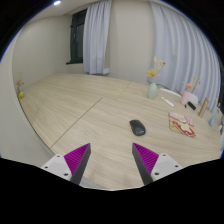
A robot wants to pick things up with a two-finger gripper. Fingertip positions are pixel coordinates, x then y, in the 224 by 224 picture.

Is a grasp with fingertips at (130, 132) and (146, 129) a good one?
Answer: Yes

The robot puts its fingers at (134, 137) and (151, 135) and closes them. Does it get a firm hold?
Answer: No

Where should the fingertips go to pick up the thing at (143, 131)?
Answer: [[130, 133], [147, 131]]

